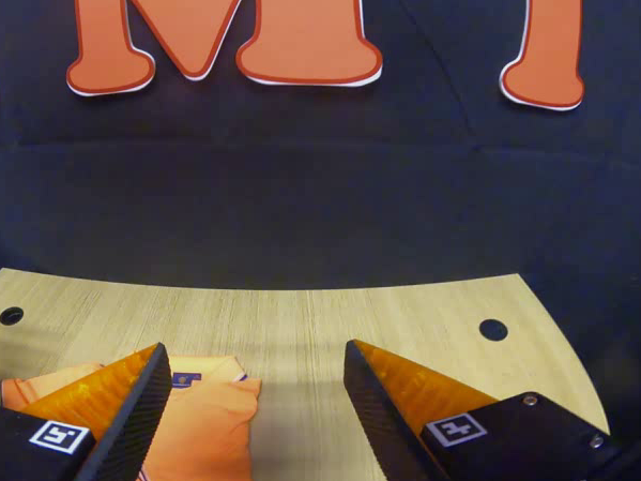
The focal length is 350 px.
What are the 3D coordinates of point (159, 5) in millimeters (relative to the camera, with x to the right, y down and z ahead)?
(-141, -255, 228)

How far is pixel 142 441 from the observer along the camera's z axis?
9.1 centimetres

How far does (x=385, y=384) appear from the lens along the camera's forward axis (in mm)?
115

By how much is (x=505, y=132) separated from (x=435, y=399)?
39.8cm

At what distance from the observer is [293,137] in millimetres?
360

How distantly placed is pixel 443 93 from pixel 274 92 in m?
0.189

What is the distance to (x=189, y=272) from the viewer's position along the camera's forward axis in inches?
20.44

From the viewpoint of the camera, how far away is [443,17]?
269 mm

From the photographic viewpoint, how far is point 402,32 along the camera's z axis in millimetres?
281

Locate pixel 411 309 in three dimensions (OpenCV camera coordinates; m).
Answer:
(0.159, 0.133, 0.565)

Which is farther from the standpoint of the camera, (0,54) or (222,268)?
(222,268)

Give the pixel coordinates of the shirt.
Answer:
(202, 475)

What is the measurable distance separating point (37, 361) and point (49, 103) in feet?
1.408

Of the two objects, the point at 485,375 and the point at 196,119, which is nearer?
the point at 196,119

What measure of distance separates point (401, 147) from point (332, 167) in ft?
0.288

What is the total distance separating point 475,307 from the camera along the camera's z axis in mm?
570

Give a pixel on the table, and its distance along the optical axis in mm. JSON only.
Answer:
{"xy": [309, 325], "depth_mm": 522}

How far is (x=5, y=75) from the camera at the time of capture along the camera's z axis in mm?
231

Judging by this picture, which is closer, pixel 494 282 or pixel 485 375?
pixel 485 375
